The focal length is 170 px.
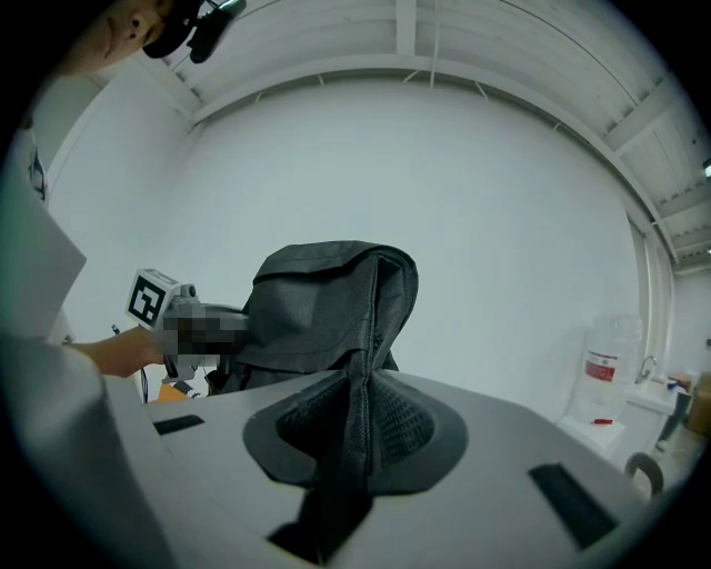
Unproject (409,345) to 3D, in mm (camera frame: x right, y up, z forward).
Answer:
(187, -208, 557)

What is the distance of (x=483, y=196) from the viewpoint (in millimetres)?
572

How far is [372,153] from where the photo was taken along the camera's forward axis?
0.672 m

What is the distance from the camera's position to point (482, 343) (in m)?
0.514

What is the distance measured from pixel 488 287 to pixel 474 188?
43.4 cm

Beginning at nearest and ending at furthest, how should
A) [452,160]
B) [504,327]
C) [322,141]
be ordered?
[504,327]
[452,160]
[322,141]

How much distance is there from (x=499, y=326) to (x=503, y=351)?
104 millimetres

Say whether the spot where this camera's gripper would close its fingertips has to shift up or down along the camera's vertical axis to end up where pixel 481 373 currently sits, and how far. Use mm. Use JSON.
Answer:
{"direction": "down", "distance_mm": 276}

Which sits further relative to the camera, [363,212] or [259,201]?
[259,201]

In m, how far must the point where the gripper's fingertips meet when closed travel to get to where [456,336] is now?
0.575

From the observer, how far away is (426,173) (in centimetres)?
62.2

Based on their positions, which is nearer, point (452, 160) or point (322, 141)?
point (452, 160)

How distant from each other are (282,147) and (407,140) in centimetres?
69.7

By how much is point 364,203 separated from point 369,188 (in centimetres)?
8.1

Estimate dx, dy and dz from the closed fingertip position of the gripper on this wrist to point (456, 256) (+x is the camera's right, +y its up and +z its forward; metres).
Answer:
(0.378, 0.164, 0.460)

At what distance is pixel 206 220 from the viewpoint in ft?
2.639

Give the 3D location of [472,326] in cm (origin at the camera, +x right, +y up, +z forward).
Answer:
(42.1, -14.6, 52.8)

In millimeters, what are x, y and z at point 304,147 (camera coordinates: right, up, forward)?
(-279, 757, 744)

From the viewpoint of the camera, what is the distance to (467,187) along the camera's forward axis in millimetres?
588

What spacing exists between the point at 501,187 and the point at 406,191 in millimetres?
472

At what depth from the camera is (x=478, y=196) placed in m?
0.576

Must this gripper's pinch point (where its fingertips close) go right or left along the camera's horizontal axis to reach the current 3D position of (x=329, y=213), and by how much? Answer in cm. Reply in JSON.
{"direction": "left", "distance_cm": 10.4}

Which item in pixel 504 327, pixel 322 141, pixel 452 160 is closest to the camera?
pixel 504 327

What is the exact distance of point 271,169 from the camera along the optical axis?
2.488 feet

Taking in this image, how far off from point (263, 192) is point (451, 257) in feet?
3.045

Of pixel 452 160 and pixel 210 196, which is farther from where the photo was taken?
pixel 210 196

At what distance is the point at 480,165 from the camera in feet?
1.931
